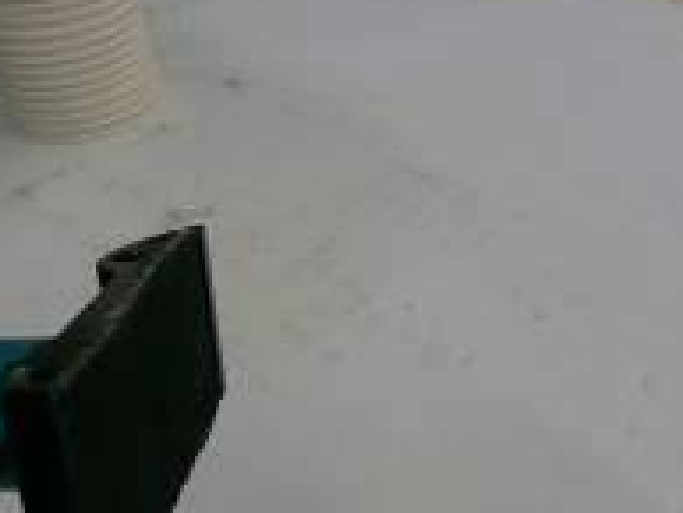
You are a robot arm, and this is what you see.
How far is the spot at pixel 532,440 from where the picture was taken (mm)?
~215 mm.

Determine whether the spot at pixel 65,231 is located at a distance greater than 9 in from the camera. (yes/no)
Yes.

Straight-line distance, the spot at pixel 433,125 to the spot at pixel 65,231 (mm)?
~164 mm.

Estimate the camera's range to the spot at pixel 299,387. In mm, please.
~240 mm.

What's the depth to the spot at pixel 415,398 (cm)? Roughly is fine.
~23 cm.

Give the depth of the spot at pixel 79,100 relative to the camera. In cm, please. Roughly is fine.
~36 cm.

